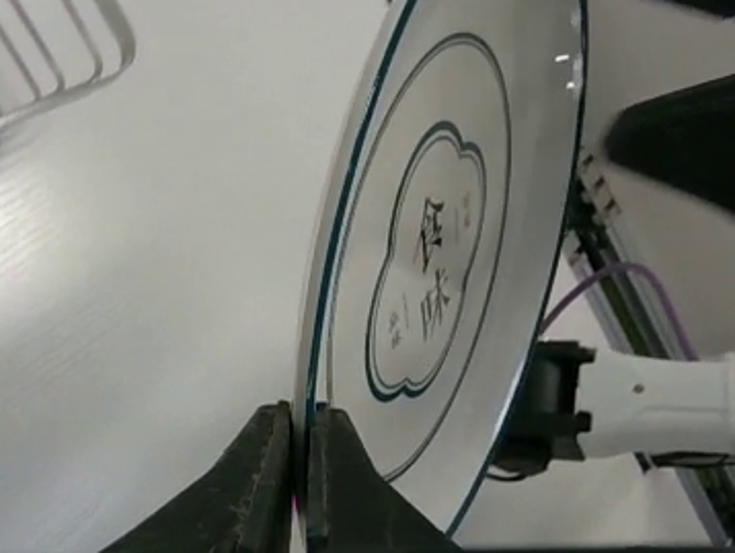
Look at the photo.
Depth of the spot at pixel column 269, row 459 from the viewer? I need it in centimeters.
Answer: Around 11 cm
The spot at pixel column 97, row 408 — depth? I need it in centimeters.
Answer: Around 47 cm
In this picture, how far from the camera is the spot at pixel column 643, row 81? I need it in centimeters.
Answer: Around 90 cm
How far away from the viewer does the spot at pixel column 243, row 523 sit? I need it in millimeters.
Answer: Around 86 mm
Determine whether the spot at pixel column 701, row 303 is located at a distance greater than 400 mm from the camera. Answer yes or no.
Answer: Yes
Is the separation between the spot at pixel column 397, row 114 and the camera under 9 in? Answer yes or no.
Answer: Yes
